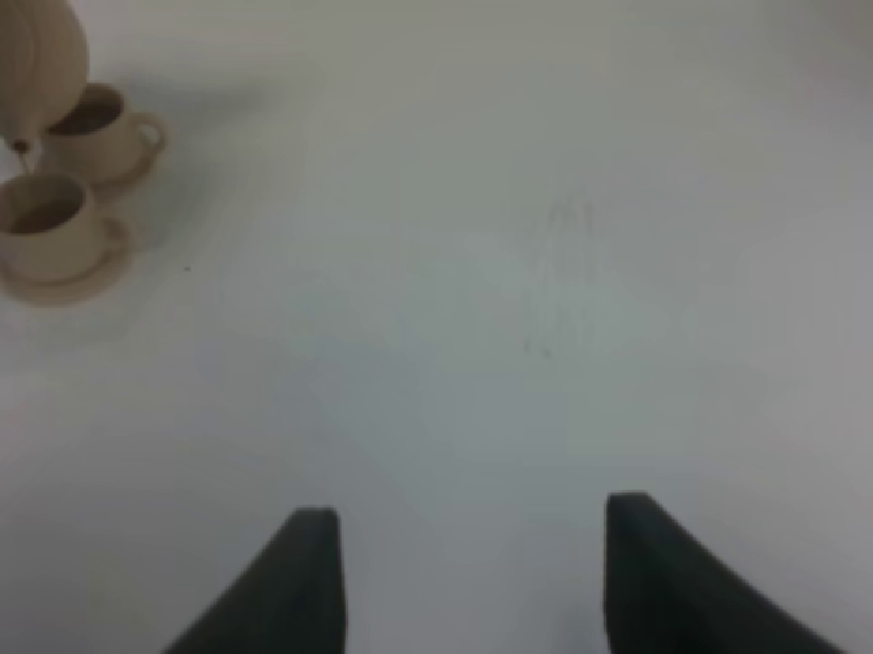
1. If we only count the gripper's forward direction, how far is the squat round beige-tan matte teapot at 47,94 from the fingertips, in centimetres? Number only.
31.2
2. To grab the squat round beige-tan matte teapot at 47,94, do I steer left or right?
left
